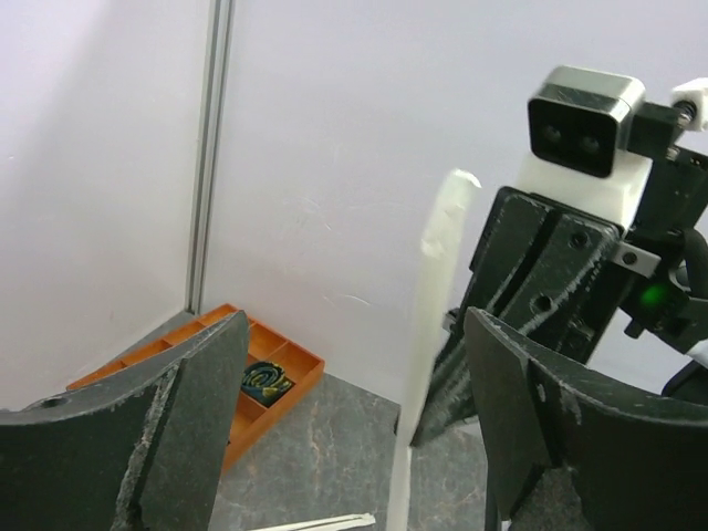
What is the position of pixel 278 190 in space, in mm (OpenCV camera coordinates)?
(-158, -146, 832)

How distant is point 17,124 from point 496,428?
615 mm

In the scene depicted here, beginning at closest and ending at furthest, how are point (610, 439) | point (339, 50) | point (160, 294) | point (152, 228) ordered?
point (610, 439) → point (339, 50) → point (152, 228) → point (160, 294)

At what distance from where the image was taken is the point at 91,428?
2.43 inches

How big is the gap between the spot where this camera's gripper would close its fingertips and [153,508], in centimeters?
8.3

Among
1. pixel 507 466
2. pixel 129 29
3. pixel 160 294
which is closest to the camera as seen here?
pixel 507 466

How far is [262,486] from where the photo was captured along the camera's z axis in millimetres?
647

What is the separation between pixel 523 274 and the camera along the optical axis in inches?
8.01

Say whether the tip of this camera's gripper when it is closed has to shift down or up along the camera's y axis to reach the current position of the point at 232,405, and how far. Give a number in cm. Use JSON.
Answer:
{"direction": "down", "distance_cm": 2.2}

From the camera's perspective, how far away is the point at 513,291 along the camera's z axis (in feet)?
0.670

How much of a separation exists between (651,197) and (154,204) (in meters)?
0.746

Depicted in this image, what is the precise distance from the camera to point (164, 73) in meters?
0.678

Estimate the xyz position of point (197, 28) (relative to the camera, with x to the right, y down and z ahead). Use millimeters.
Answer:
(-270, -396, 712)

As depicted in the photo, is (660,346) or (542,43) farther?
(660,346)

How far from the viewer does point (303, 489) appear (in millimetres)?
658

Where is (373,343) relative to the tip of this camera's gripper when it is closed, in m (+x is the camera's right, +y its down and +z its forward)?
(0.028, 0.138, 0.744)

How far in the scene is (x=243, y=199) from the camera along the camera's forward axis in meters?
0.860

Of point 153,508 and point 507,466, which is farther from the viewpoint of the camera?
point 507,466

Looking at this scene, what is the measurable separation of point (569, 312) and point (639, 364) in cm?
69.8

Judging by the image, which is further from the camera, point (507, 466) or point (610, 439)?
point (507, 466)

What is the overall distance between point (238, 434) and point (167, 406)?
2.223 feet

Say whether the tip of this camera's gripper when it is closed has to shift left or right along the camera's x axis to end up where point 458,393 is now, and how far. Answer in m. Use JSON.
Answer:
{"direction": "right", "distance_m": 0.043}

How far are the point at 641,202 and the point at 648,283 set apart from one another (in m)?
0.069

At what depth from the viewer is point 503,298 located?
0.204 metres

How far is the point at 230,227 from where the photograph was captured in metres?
0.894

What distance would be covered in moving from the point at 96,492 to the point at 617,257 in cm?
21.0

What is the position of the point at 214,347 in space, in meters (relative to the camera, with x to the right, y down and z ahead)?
(-0.038, 0.021, 0.113)
